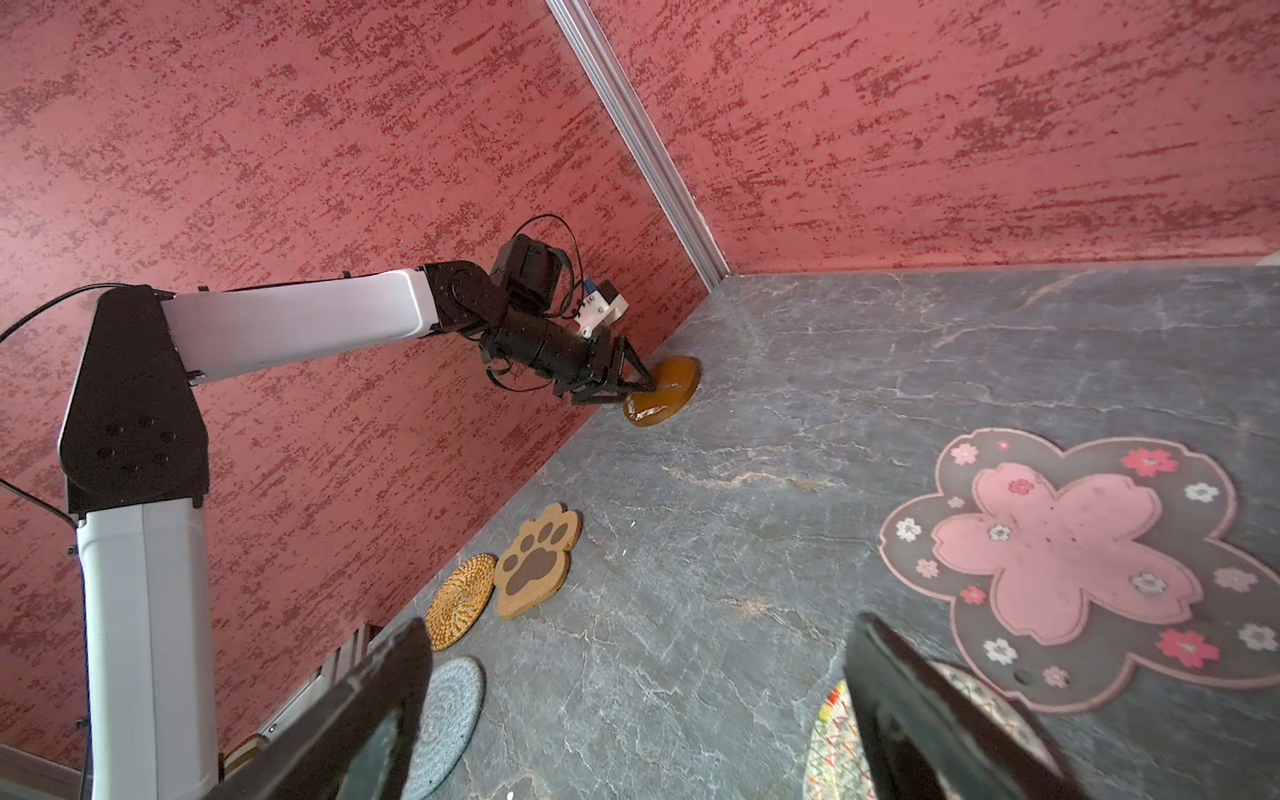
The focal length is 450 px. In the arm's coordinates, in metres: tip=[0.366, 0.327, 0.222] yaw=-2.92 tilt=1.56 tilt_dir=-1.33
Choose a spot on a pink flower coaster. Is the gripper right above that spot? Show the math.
Pink flower coaster: at (1061, 561)
Going straight down, the gripper lands: below the picture
Offset right in the picture: about 0.134 m
Offset up in the picture: about 0.102 m
Picture right, in the arm's axes = (cos(yaw), sin(yaw)) = (cos(-2.92), sin(-2.92)) = (-0.976, -0.220)
Picture up, in the arm's axes = (-sin(yaw), cos(yaw)) = (0.220, -0.976)
Move = offset right * picture right + offset up * picture up = 0.134 * (-0.976, -0.220) + 0.102 * (0.220, -0.976) = (-0.108, -0.129) m
Goal = tip + move = (0.366, 0.327) + (-0.108, -0.129) = (0.258, 0.198) m
Distance to move = sqrt((-0.108)^2 + (-0.129)^2) = 0.168 m
Lined up (within 0.02 m)? 0.168 >= 0.02, so no
